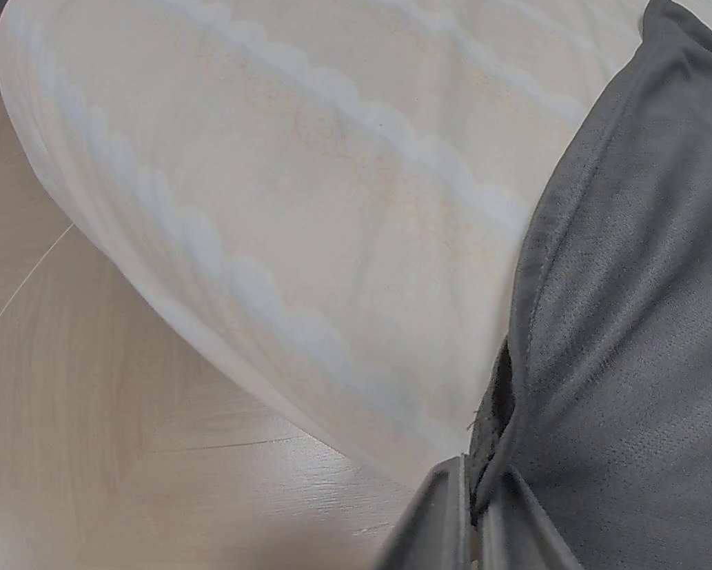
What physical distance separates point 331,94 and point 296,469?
49.7cm

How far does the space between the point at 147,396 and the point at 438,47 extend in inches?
22.70

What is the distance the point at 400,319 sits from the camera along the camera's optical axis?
10.8 cm

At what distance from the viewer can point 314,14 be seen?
0.515ft

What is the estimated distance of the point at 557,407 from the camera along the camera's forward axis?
9.1 centimetres

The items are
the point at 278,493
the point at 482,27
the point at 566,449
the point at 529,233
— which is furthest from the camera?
the point at 278,493

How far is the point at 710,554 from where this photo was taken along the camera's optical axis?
0.07 metres

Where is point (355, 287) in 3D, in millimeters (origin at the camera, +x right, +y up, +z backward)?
(0, -1, -111)

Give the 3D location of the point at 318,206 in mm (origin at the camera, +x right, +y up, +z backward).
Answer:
(-13, 25, -119)

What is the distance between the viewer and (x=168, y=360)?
0.56 m

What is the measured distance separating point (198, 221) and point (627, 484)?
0.555 ft

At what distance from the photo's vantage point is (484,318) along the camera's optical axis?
10.6 centimetres

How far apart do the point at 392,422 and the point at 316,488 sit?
1.505ft

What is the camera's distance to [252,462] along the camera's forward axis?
504 mm

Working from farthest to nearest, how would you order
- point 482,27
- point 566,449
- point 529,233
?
point 482,27 → point 529,233 → point 566,449

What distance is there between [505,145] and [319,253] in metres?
0.09

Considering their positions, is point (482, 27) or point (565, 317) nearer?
point (565, 317)

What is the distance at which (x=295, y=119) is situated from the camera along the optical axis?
13.1 centimetres

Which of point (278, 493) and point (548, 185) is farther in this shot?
point (278, 493)

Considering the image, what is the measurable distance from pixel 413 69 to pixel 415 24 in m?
0.04

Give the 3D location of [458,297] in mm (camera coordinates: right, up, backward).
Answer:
(31, -4, -109)

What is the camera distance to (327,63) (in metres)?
0.14

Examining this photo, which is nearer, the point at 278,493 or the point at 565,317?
the point at 565,317
